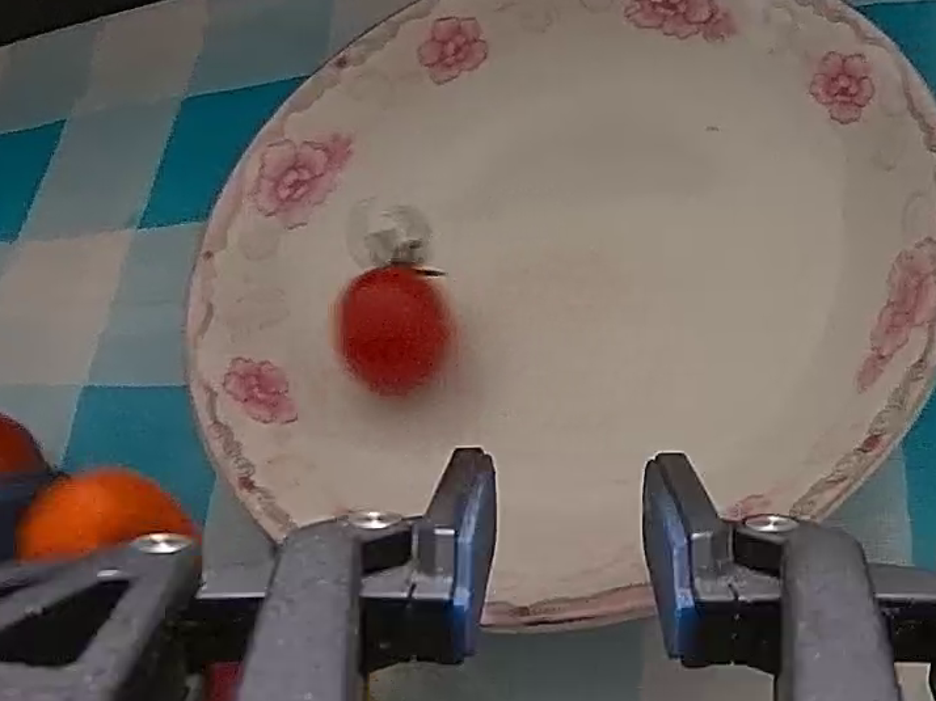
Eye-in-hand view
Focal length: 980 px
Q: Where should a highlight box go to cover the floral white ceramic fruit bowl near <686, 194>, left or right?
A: right
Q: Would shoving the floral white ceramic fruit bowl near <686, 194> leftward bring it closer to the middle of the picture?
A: yes
